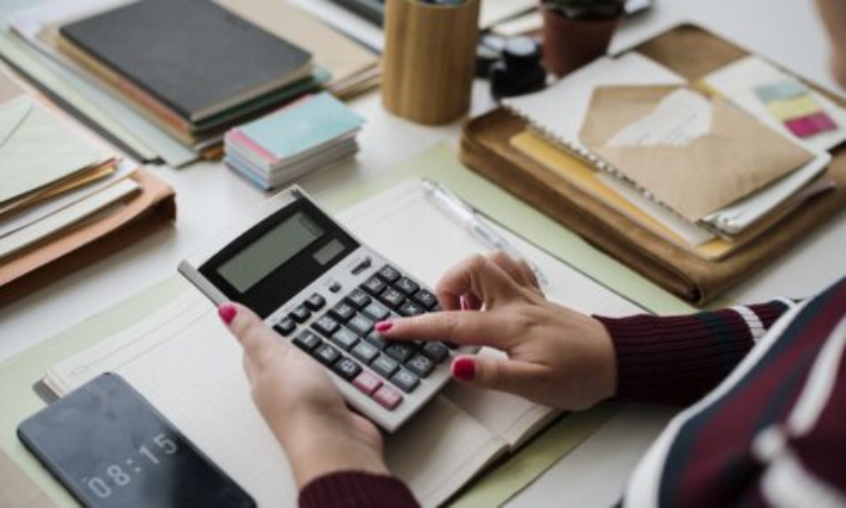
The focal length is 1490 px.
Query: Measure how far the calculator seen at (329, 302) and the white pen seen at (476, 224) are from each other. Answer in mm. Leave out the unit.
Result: 158
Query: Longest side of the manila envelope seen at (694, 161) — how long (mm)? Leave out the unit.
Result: 159
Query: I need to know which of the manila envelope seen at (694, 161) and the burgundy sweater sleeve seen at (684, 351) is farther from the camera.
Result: manila envelope
